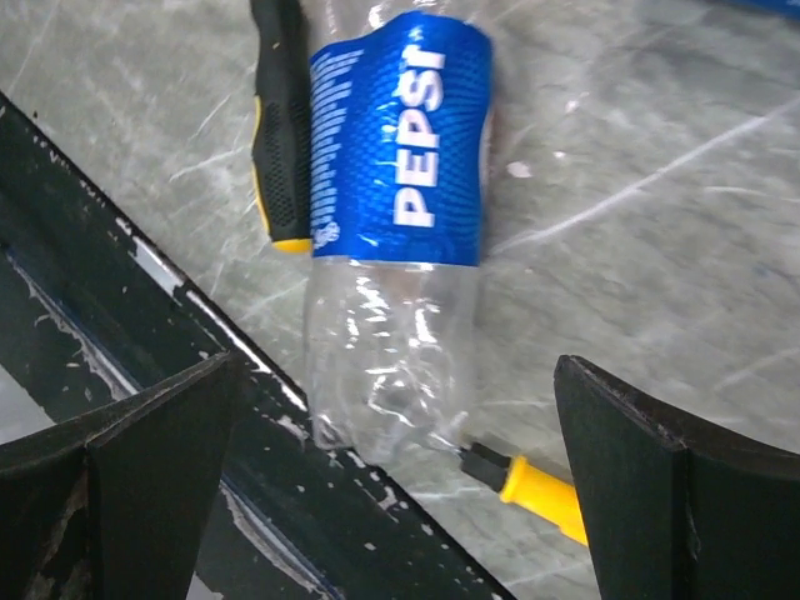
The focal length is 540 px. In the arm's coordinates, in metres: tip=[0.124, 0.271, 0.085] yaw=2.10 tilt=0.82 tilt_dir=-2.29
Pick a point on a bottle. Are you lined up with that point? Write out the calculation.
Bottle: at (400, 80)
Going straight down, the gripper lands at: (443, 339)
Error right in the picture ≈ -0.008 m
Error up in the picture ≈ 0.083 m
Picture right, in the arm's axes = (cos(yaw), sin(yaw)) = (cos(2.10), sin(2.10)) = (-0.505, 0.863)
Picture up, in the arm's axes = (-sin(yaw), cos(yaw)) = (-0.863, -0.505)
Move = error right · picture right + error up · picture up = -0.008 · (-0.505, 0.863) + 0.083 · (-0.863, -0.505) = (-0.068, -0.049) m
Goal = tip + move = (0.124, 0.271) + (-0.068, -0.049) = (0.056, 0.222) m
Length of the move = √((-0.068)² + (-0.049)²) = 0.084 m
Lined up (within 0.02 m)? 0.084 ≥ 0.02, so no
